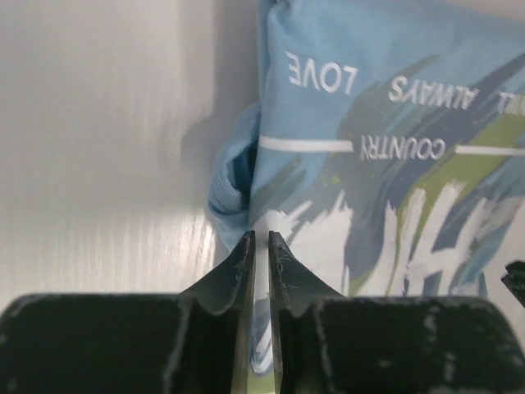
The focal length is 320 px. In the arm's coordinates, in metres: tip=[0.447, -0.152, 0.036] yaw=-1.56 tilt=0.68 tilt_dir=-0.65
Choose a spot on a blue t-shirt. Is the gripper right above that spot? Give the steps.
Blue t-shirt: at (394, 123)
Going straight down, the gripper lands at: (256, 237)
Gap right in the picture ~ 0.085 m
Gap up in the picture ~ 0.048 m
Picture right, in the arm's axes = (cos(yaw), sin(yaw)) = (cos(-1.56), sin(-1.56)) = (0.011, -1.000)
Picture up, in the arm's axes = (-sin(yaw), cos(yaw)) = (1.000, 0.011)
Move = gap right * picture right + gap up * picture up = 0.085 * (0.011, -1.000) + 0.048 * (1.000, 0.011) = (0.049, -0.084) m
Target = tip + move = (0.447, -0.152) + (0.049, -0.084) = (0.496, -0.236) m
Distance to move = sqrt(0.049**2 + (-0.084)**2) = 0.097 m
Lined up (within 0.02 m)? 0.097 >= 0.02, so no
